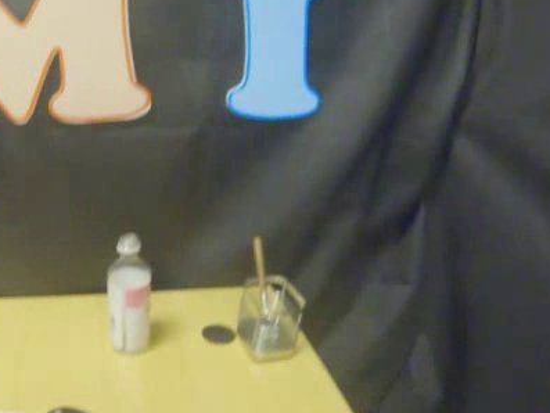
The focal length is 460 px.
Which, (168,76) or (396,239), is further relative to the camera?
(396,239)

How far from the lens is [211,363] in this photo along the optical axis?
595 mm

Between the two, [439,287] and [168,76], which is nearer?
[168,76]

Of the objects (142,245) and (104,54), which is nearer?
(104,54)

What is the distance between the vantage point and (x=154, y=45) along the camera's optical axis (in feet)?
2.076

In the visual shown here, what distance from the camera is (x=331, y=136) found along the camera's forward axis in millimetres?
790

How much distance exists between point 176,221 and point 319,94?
358 millimetres

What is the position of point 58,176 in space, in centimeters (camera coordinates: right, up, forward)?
(-33.3, 6.1, 63.9)

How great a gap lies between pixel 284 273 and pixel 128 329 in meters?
0.359

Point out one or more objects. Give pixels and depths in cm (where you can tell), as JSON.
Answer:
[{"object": "small bottle", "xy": [129, 294], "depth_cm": 55.9}, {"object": "stick", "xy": [261, 262]}]

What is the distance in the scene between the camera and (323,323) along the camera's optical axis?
92.7 centimetres

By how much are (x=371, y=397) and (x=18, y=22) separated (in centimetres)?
110.2

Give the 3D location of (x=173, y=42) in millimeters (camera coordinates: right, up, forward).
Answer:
(-131, 293, 643)

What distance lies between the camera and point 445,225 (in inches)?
33.69

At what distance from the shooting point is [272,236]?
0.813 m

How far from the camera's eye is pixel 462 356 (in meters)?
0.813

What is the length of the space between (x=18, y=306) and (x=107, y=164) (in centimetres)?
33.0

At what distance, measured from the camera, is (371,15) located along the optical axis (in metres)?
0.744
